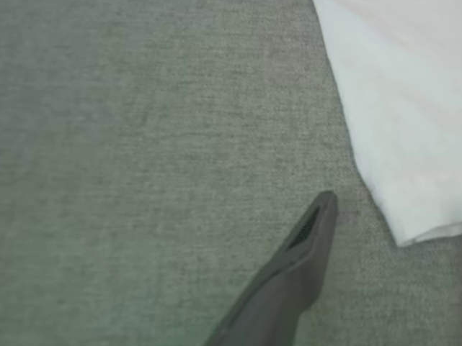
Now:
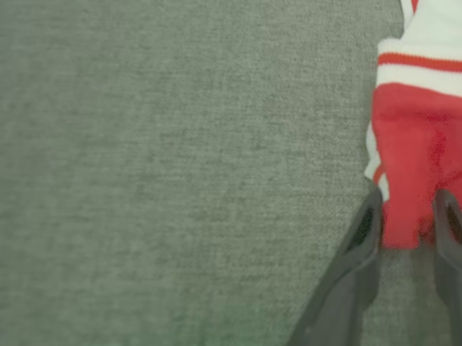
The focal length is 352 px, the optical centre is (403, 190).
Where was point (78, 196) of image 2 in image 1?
[64, 35]
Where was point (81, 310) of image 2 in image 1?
[57, 100]
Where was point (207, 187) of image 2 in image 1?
[161, 33]
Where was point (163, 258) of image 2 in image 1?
[123, 72]
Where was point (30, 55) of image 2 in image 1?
out of view
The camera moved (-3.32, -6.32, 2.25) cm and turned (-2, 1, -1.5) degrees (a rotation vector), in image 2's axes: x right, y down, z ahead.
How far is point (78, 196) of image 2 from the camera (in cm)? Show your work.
In image 1: (64, 35)
Lens distortion: too large to triangulate
Estimated depth ≈ 9.0 cm
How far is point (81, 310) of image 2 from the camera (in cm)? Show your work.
In image 1: (57, 100)
Lens distortion: too large to triangulate
Estimated depth ≈ 7.9 cm
